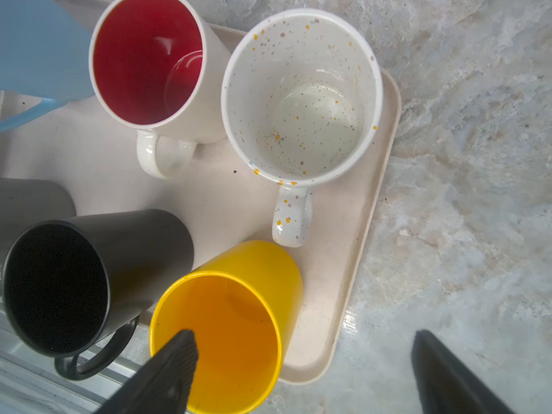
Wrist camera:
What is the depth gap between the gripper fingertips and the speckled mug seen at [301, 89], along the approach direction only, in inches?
About 7.3 inches

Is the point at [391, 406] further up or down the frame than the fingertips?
Down

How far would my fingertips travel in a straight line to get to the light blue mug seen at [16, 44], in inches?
About 10.3 inches

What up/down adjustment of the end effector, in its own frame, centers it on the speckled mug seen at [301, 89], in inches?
Up by 2.3 inches

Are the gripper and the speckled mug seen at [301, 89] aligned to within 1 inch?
No

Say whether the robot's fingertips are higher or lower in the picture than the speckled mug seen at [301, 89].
Lower

